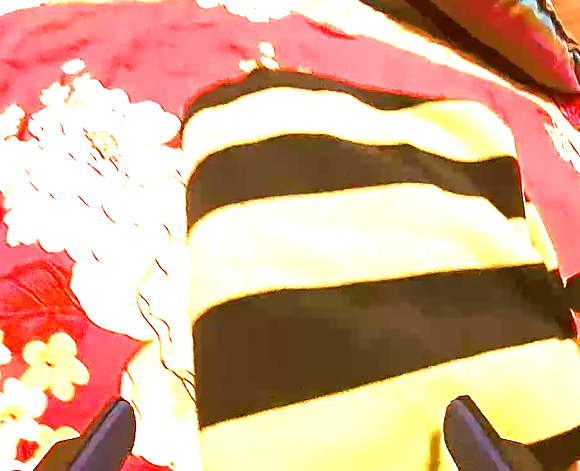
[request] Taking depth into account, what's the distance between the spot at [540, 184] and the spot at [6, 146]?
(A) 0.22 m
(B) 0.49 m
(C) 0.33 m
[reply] B
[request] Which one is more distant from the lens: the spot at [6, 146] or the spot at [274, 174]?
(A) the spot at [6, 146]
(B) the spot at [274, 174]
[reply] A
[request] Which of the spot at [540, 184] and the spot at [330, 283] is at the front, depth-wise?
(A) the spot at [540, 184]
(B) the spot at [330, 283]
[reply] B
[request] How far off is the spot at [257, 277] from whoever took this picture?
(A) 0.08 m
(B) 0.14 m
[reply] B
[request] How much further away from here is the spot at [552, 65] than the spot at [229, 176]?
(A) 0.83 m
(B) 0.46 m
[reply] B
